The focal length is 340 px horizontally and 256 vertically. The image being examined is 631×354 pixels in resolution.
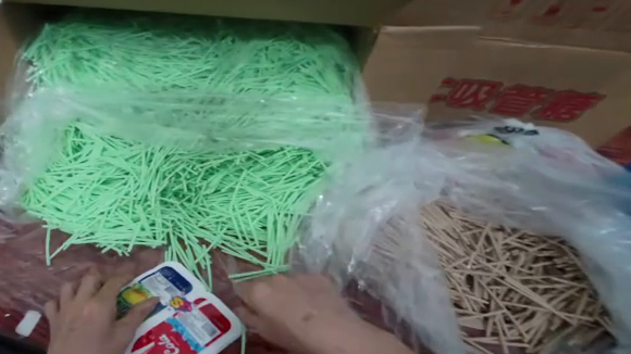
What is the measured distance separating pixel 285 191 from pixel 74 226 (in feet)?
0.960

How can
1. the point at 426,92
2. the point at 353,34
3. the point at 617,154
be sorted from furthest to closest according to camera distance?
the point at 617,154, the point at 426,92, the point at 353,34

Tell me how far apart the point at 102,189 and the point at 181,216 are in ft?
0.392

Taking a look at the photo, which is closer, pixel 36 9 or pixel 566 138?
pixel 36 9

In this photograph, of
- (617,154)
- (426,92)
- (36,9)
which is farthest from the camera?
(617,154)

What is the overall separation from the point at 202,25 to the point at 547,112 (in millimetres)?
634

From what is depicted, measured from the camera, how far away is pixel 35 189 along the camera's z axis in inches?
15.20

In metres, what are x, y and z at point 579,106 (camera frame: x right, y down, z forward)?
(0.420, -0.161, 0.749)

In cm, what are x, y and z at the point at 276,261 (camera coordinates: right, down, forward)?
(-5.1, 14.3, 44.7)

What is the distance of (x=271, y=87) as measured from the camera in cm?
51.9

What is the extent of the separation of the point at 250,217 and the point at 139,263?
166mm

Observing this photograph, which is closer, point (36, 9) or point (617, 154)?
point (36, 9)

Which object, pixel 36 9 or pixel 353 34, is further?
pixel 353 34

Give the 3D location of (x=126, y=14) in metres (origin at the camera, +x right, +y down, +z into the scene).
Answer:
(-0.289, -0.345, 0.472)

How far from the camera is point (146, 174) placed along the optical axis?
0.417m

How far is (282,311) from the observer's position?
0.931 feet

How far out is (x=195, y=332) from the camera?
13.29 inches

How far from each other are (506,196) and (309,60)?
0.369 m

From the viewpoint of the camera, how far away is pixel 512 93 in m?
0.701

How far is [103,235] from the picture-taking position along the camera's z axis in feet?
1.245

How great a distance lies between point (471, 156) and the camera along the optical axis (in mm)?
580

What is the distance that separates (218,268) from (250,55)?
0.415 meters

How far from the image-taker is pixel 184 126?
1.482ft
